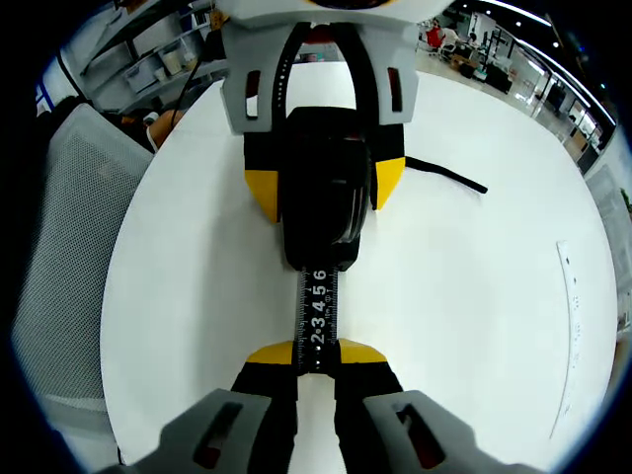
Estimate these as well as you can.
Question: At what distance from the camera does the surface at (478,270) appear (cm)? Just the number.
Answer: 13.6

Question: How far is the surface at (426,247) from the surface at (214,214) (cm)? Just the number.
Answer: 18.1

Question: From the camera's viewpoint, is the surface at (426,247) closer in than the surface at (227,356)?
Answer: Nope.

